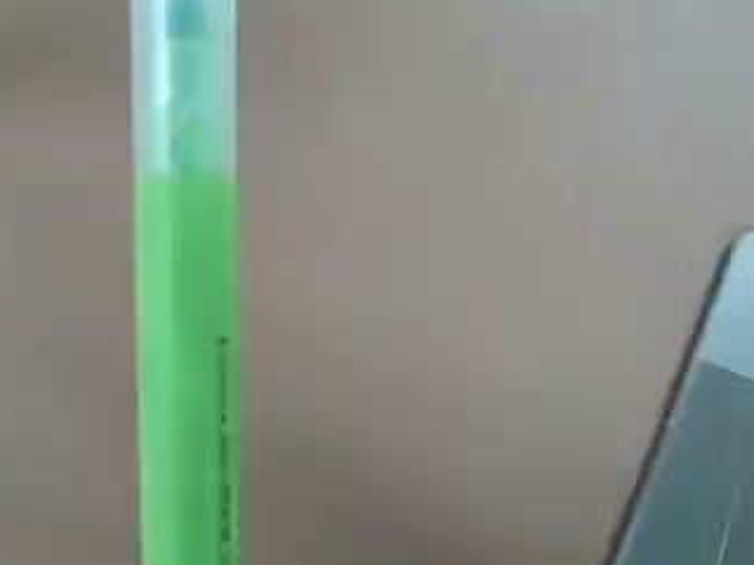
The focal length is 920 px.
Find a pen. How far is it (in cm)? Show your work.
Location: (189, 375)
Opposite edges: (134, 344), (233, 344)
Size in pixels = 233 - 134 = 99 px
Physical size ≈ 1.5 cm
Distance = focal length * physical size / size in pixels = 920 * 1.5 / 99 = 13.9 cm
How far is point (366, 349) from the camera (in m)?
0.538
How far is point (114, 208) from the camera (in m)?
0.548
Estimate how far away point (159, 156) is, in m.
0.132
